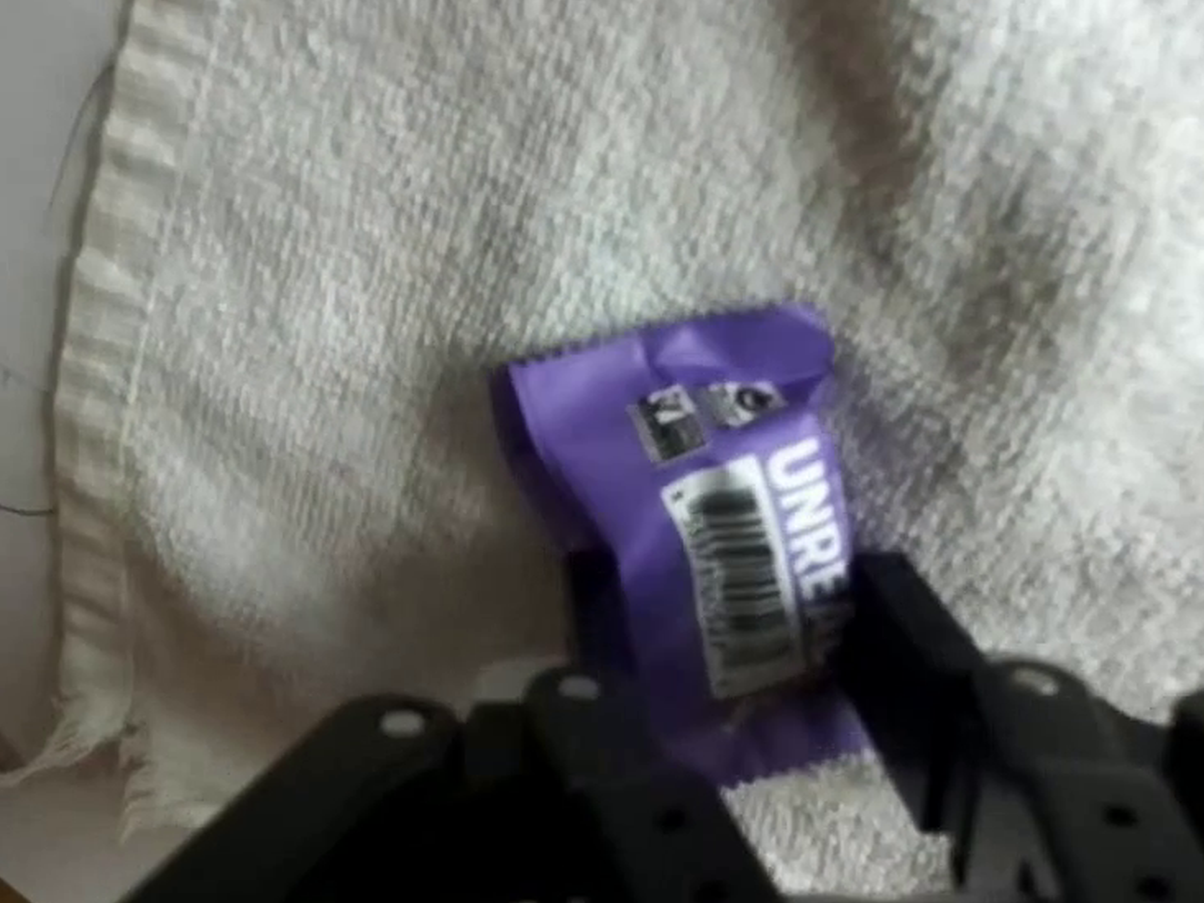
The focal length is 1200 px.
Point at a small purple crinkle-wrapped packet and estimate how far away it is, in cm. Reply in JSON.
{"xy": [669, 450], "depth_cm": 15.2}
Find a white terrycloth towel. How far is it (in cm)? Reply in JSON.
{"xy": [1121, 130], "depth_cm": 14.4}
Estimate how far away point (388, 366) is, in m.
0.188
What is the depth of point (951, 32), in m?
0.143
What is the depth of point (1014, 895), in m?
0.097
